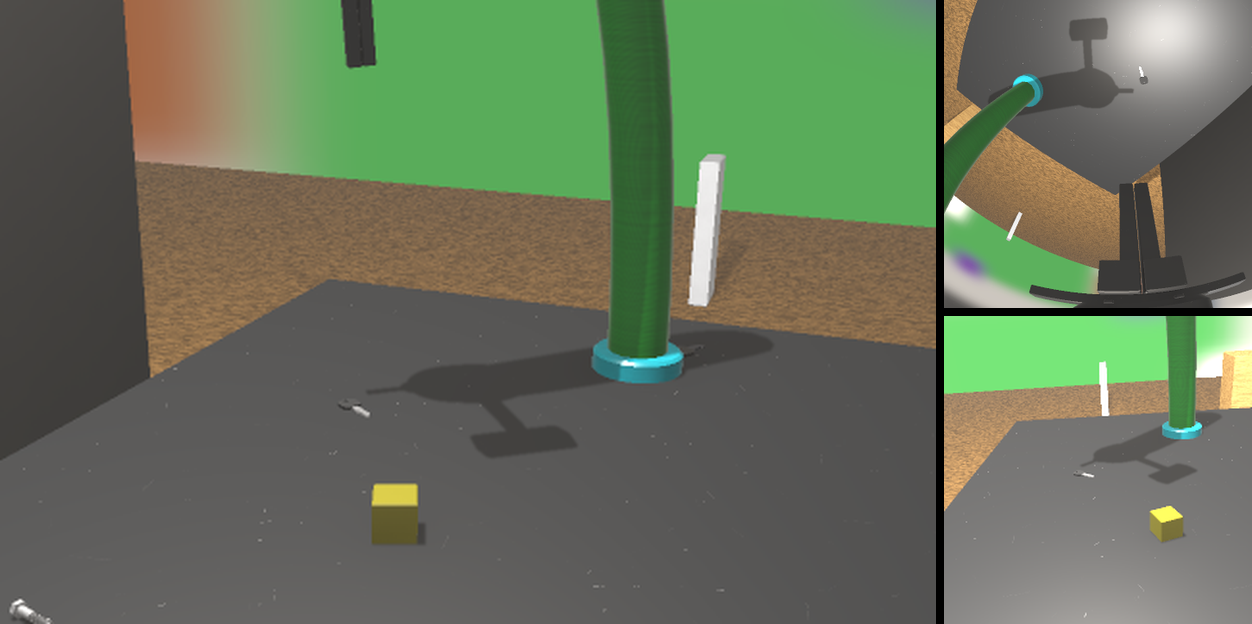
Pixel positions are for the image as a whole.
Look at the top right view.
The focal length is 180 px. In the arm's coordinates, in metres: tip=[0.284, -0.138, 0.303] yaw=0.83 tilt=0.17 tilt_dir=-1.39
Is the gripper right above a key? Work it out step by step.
Key: pixel (1142, 77)
Where the gripper would land: (1137, 80)
Error right in the picture ≈ 0.012 m
Error up in the picture ≈ 0.007 m
Picture right, in the arm's axes = (cos(yaw), sin(yaw)) = (cos(0.83), sin(0.83)) = (0.675, 0.738)
Picture up, in the arm's axes = (-sin(yaw), cos(yaw)) = (-0.738, 0.675)
Move = error right · picture right + error up · picture up = 0.012 · (0.675, 0.738) + 0.007 · (-0.738, 0.675) = (0.003, 0.014) m
New position = tip + move = (0.284, -0.138) + (0.003, 0.014) = (0.287, -0.124) m
Distance to move = √(0.003² + 0.014²) = 0.014 m
Lined up (within 0.02 m)? 0.014 < 0.02, so yes
